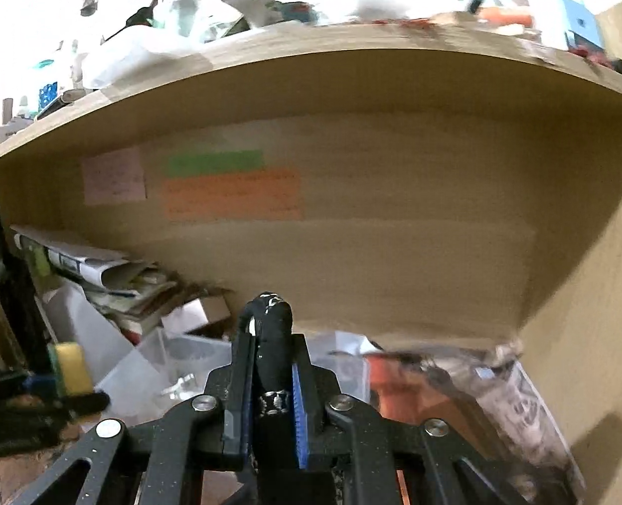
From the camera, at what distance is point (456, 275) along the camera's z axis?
0.368 meters

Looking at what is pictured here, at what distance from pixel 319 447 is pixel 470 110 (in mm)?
343

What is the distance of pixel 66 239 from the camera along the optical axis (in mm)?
374

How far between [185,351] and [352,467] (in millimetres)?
349

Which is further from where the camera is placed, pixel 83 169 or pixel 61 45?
pixel 83 169

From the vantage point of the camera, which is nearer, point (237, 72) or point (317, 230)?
point (237, 72)

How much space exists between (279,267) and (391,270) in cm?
14.7

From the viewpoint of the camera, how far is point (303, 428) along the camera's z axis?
0.235ft

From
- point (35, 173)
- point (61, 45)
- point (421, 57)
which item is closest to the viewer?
point (421, 57)

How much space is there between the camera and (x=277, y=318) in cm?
10.7

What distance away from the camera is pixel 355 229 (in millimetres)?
377

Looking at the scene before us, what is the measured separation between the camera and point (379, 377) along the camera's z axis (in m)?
0.383

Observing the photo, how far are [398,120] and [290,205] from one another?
17.0 cm

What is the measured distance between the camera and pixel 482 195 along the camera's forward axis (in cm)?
33.2

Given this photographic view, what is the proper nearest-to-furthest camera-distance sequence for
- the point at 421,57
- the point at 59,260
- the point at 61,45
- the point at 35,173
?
the point at 421,57 → the point at 61,45 → the point at 59,260 → the point at 35,173

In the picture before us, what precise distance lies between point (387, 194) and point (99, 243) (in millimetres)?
475

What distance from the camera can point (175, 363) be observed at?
35.4 centimetres

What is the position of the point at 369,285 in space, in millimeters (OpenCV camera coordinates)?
(76, 42, 395)

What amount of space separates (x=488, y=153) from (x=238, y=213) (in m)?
0.329

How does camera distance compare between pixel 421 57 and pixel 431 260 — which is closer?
pixel 421 57

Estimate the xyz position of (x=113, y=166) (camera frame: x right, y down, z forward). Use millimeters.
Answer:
(-309, -145, 405)

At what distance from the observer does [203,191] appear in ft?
1.299

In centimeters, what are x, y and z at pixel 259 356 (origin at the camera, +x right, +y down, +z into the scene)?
(-1.7, 3.5, 9.9)
